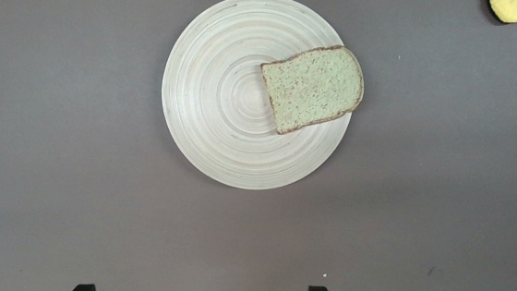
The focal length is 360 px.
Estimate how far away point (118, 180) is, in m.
0.646
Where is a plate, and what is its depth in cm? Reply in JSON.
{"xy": [218, 113], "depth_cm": 60.4}
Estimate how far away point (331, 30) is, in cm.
54.2
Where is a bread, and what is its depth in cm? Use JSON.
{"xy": [315, 87], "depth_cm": 55.3}
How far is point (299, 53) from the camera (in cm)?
57.0
